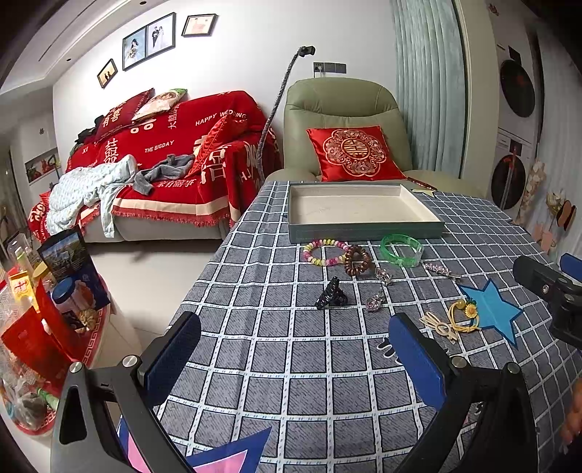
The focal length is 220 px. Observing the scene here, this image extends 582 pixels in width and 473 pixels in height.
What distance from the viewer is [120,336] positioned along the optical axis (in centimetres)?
52.2

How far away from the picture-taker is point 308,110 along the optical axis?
44.52 inches

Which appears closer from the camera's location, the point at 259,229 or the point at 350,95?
the point at 259,229

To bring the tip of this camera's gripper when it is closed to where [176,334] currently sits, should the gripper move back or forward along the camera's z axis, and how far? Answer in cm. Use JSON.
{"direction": "back", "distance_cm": 4.9}

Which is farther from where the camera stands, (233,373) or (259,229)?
(259,229)

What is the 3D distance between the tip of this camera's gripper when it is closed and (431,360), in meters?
0.084

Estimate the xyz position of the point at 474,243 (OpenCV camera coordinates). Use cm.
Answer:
(36.5, -1.1, 34.6)

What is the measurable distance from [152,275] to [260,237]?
1119 mm

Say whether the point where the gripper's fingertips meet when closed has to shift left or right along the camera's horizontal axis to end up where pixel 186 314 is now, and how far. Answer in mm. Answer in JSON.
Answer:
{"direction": "left", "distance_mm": 51}

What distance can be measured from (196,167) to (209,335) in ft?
3.567

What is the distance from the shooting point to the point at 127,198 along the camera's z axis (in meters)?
1.051

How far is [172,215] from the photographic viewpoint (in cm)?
105.3

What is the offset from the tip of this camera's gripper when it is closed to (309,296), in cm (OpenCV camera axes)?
(2.0, 2.4, 14.2)

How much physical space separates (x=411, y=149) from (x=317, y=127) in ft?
2.290

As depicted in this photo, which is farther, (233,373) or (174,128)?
(174,128)

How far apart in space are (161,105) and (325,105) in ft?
4.144

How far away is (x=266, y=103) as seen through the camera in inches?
59.42

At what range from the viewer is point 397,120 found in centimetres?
111.8

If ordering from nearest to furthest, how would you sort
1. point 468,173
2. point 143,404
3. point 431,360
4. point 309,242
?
1. point 143,404
2. point 431,360
3. point 309,242
4. point 468,173

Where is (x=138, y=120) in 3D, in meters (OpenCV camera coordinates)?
(-1.290, -1.069, 1.310)

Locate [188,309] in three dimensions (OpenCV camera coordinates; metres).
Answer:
(-0.134, 0.077, 0.256)

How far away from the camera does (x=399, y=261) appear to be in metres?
0.306

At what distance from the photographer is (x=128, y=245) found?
4.741 feet

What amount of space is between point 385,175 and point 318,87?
2.257 feet

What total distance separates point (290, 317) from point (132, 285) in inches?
50.91

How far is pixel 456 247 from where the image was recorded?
0.337 m

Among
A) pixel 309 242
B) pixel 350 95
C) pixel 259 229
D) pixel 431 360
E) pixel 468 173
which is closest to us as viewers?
pixel 431 360
